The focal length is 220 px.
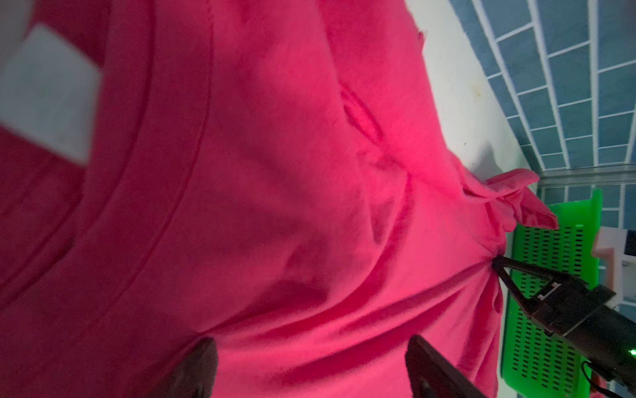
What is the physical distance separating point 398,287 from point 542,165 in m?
0.64

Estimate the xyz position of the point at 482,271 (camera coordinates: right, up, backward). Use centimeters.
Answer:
(22.2, -6.5, -28.4)

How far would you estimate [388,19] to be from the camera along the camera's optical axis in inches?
4.10

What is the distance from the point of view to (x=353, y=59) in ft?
0.37

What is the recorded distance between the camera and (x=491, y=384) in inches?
12.18

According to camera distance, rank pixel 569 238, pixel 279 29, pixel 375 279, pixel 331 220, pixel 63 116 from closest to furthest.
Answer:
pixel 63 116 → pixel 279 29 → pixel 331 220 → pixel 375 279 → pixel 569 238

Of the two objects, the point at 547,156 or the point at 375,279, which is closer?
the point at 375,279

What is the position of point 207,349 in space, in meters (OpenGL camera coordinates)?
(-0.039, -0.047, -0.085)

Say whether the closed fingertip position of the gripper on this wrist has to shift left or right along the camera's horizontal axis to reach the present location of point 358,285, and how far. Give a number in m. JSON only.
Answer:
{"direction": "right", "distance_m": 0.030}

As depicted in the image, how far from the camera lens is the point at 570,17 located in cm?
25.2

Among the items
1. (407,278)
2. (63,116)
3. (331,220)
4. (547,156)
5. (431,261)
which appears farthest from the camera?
(547,156)

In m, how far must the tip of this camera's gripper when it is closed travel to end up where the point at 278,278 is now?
0.03

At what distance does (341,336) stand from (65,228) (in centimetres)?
13.5

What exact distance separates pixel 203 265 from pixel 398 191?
0.14 m

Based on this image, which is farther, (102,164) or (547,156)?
(547,156)

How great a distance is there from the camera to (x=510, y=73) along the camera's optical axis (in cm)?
33.0

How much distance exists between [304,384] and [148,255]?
0.10m

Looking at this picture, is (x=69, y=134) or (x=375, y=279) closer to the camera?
(x=69, y=134)

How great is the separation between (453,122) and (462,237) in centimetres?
12.0

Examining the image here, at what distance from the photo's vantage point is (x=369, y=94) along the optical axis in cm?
12.3

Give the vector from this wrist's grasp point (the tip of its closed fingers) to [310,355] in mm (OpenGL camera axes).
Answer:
(2, -23, -34)

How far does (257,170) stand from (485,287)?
1.161 ft

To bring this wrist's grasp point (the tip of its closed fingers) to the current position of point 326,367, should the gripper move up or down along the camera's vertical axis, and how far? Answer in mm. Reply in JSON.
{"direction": "down", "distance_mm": 33}

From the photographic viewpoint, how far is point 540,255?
0.39m

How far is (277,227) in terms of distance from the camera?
108 millimetres

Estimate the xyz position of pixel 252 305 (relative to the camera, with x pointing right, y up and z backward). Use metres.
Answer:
(-0.027, -0.039, -0.105)

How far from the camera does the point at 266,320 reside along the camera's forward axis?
0.346 feet
